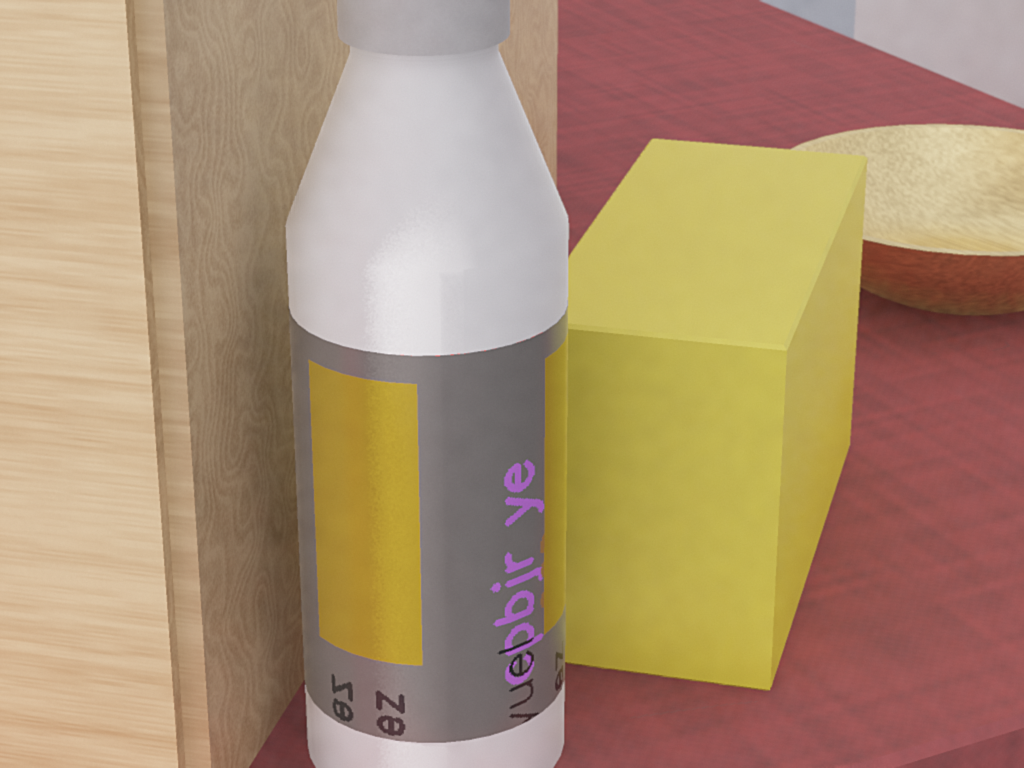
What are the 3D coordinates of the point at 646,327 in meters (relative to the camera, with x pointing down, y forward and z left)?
(-0.011, 0.457, -0.026)

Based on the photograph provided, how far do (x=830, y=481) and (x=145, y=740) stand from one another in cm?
19.3

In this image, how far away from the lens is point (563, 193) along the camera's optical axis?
0.767 metres

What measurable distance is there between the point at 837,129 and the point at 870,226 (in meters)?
0.122

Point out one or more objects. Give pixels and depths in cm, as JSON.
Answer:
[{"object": "box", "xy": [707, 404], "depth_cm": 45.8}]

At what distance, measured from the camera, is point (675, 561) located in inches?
18.63

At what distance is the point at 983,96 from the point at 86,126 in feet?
1.796

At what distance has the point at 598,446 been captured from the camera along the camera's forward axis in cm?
46.8

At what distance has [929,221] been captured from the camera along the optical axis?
72.3cm

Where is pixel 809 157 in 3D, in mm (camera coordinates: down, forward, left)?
(-54, 555, -71)

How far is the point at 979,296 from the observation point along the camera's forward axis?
25.38 inches

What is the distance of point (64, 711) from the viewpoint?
16.99 inches

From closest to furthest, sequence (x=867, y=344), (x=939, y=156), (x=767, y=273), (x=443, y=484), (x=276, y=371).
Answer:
(x=443, y=484)
(x=276, y=371)
(x=767, y=273)
(x=867, y=344)
(x=939, y=156)

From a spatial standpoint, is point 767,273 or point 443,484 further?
point 767,273

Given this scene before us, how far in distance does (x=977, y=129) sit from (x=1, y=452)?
40.7 centimetres

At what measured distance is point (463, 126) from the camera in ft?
1.304

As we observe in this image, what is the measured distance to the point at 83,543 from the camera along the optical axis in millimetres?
416

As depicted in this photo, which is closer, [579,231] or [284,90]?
[284,90]
